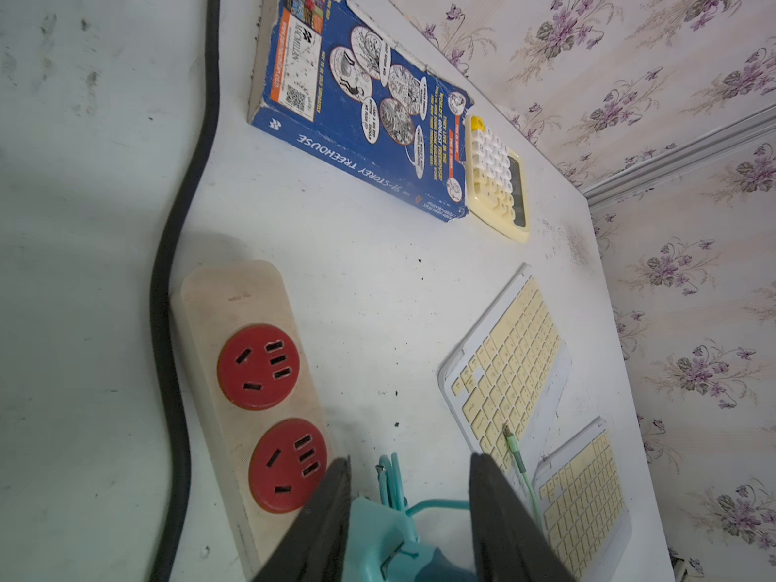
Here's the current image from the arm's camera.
How far in front of the tool tip does the teal adapter at pixel (383, 533) sit along the gripper's axis, ignoring sideways offset?
0.008 m
I need to point straight at the teal adapter at pixel (383, 533). How much left/right, how much up/down?
0.012 m to the left / 0.046 m down
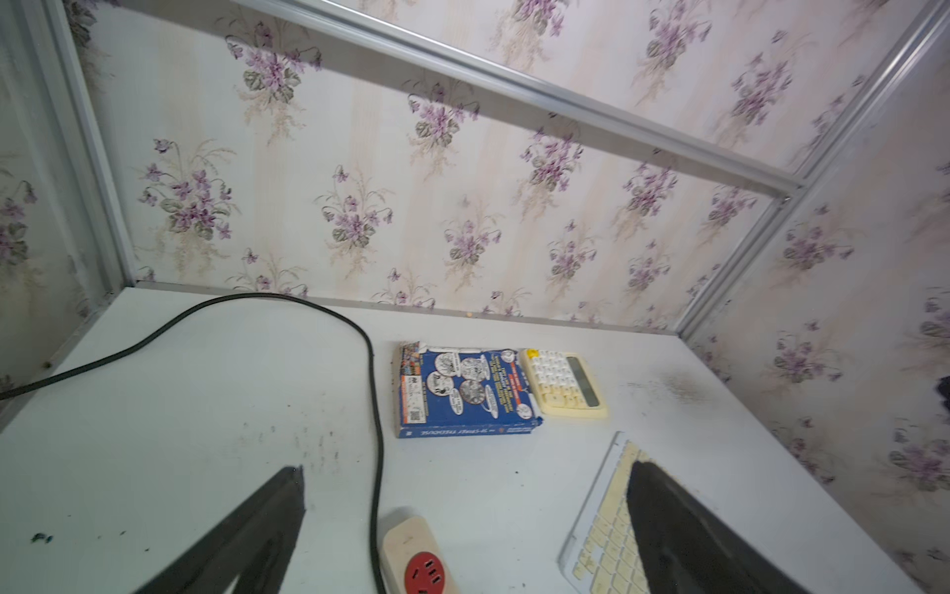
How far in front of the tool tip does the beige power strip at pixel (416, 555) sit along the gripper's axis, ignoring sideways offset?
0.109 m
I need to point straight at the beige power strip at pixel (416, 555). How much left/right, how much up/down?
0.049 m to the left / 0.251 m down
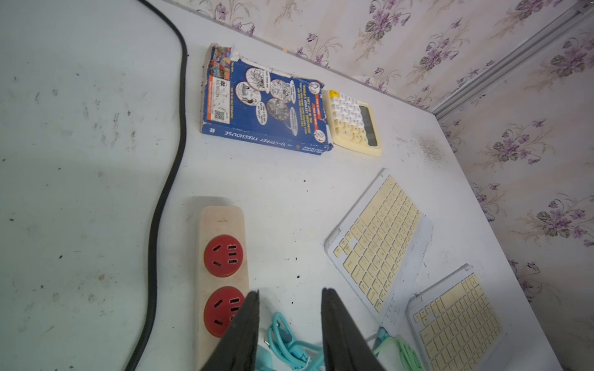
How far in front of the tool tip does the beige power strip at pixel (222, 253) sit along the gripper's axis, ignoring sideways offset?
0.086 m
